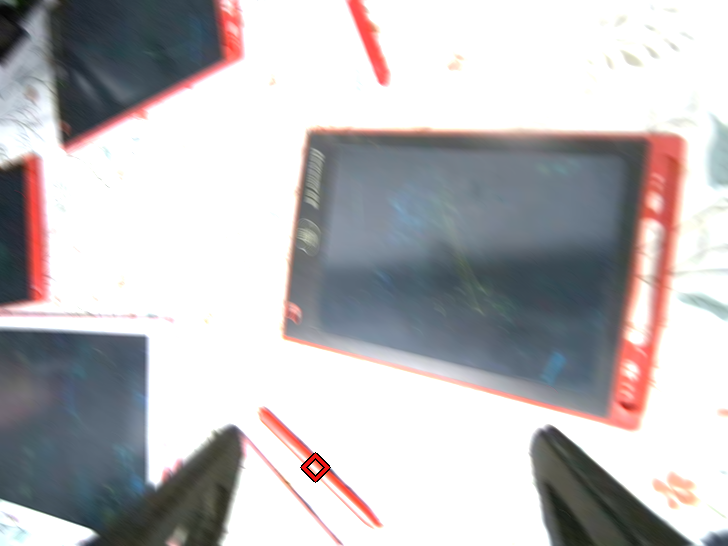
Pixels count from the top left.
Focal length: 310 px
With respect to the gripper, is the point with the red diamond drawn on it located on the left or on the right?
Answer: left
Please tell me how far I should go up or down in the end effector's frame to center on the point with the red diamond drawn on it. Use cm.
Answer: 12.2 down
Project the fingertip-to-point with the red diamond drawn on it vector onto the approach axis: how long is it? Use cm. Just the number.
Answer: 6.9
